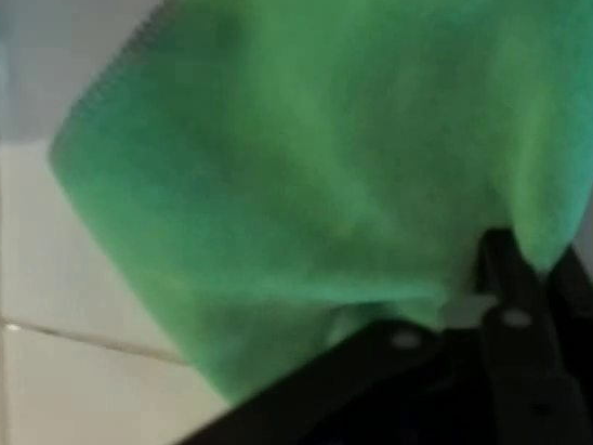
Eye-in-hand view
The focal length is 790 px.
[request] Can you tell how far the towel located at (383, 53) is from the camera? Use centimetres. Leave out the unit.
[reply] 15.7
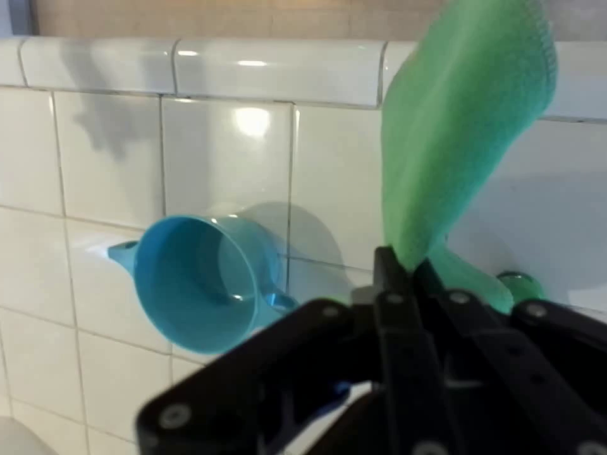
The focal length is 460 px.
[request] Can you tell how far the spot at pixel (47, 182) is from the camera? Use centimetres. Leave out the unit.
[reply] 43.1
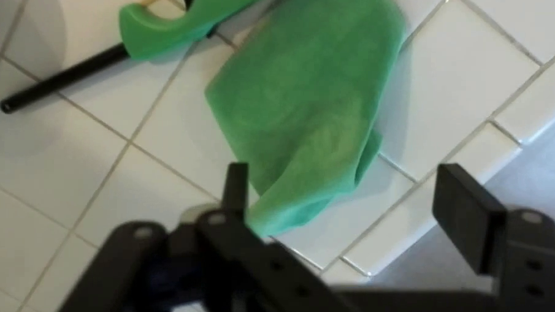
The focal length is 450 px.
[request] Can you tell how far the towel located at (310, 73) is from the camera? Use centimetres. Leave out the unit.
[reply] 29.0
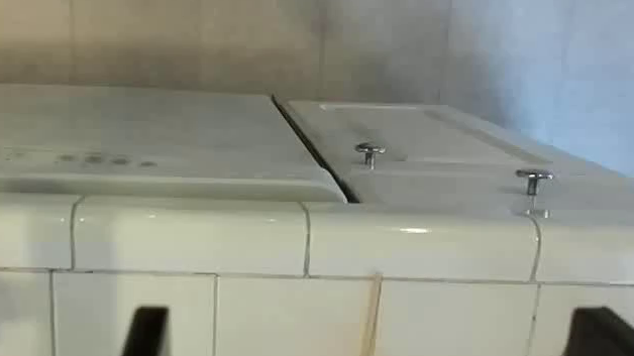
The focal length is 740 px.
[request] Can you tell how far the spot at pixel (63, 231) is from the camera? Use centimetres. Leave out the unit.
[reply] 47.6
